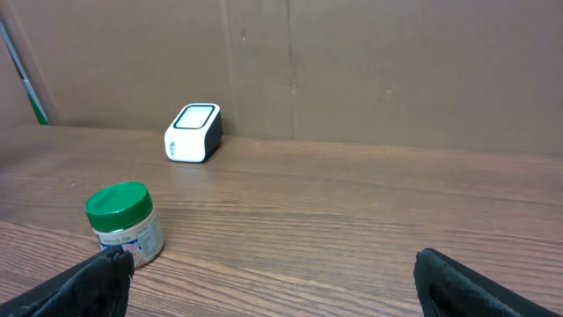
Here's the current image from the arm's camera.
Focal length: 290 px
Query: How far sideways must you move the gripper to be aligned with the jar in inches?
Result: left by 6.6 inches
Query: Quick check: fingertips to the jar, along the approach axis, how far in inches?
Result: about 6.8 inches
